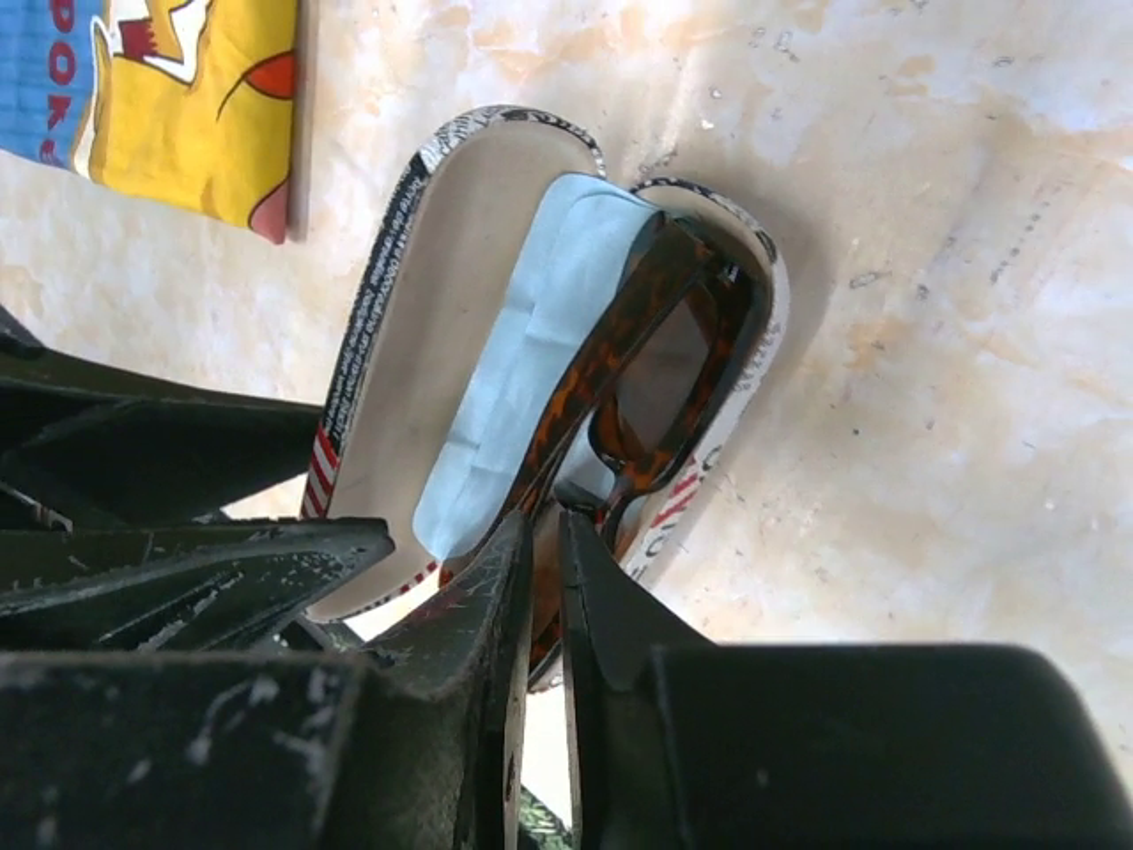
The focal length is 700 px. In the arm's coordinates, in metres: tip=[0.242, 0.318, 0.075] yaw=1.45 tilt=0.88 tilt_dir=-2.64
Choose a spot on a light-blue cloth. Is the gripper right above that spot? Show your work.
Light-blue cloth: at (588, 222)
Spot straight below the gripper: (634, 485)
Error right in the picture ≈ -0.006 m
Error up in the picture ≈ 0.065 m
Picture right, in the arm's axes = (cos(yaw), sin(yaw)) = (cos(1.45), sin(1.45)) = (0.121, 0.993)
Picture up, in the arm's axes = (-sin(yaw), cos(yaw)) = (-0.993, 0.121)
Move = error right × picture right + error up × picture up = -0.006 × (0.121, 0.993) + 0.065 × (-0.993, 0.121) = (-0.065, 0.002) m
New position = tip + move = (0.242, 0.318) + (-0.065, 0.002) = (0.177, 0.320) m
Length of the move = √((-0.065)² + 0.002²) = 0.065 m
Lined up (within 0.02 m)? 0.065 ≥ 0.02, so no
